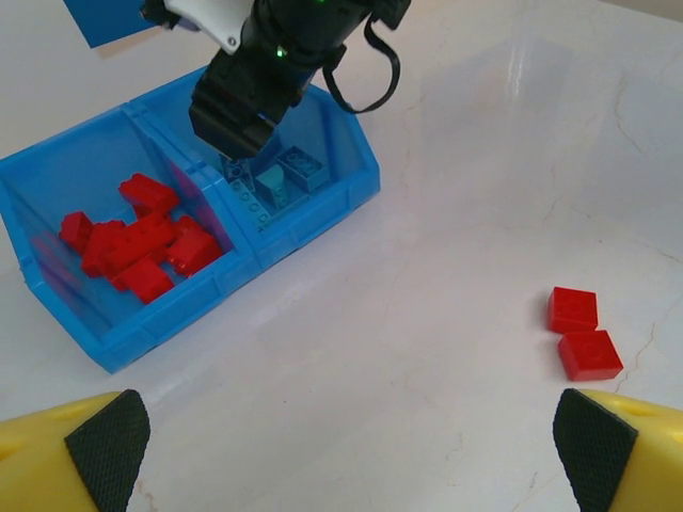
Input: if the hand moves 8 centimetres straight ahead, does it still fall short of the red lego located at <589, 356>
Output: yes
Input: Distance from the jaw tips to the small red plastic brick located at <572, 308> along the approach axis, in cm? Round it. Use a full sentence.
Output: The approach depth from the fingertips to the small red plastic brick located at <572, 308> is about 21 centimetres.
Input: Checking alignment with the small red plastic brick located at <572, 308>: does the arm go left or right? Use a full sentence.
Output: The small red plastic brick located at <572, 308> lies to the gripper's right.
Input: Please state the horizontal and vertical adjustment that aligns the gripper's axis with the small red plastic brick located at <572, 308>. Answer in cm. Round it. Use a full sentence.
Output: The in-plane displacement from the gripper axis to the small red plastic brick located at <572, 308> amounts to 18 centimetres right and 11 centimetres down.
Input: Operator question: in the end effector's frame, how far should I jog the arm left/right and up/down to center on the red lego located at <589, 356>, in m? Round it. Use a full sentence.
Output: In the gripper's own frame, pointing the fingers straight at the red lego located at <589, 356> calls for a shift of 0.18 metres right and 0.13 metres down.
